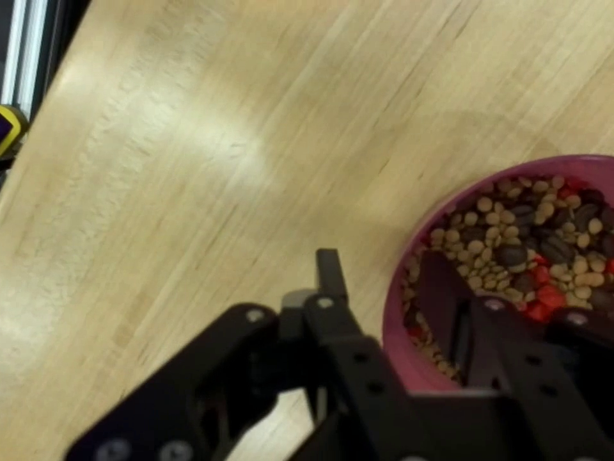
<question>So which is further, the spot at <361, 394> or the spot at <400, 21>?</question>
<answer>The spot at <400, 21>.</answer>
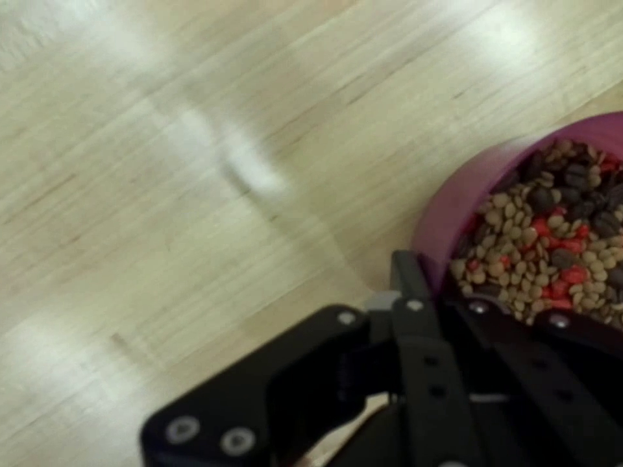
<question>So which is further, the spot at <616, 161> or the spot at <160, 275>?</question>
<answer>The spot at <160, 275>.</answer>
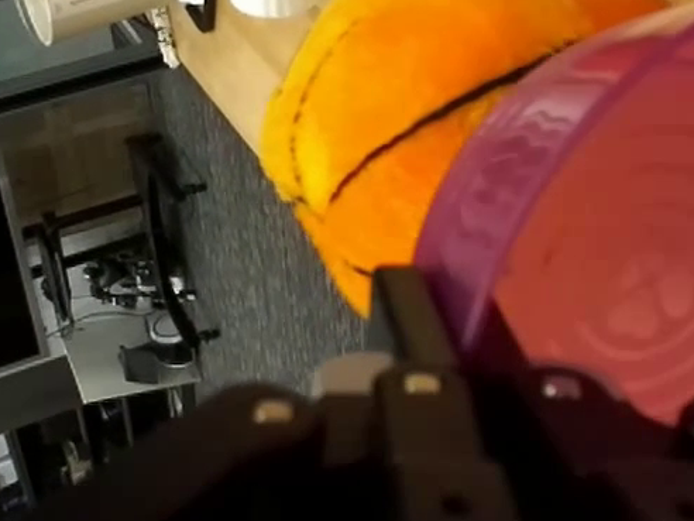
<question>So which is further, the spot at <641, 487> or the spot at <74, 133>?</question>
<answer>The spot at <74, 133>.</answer>
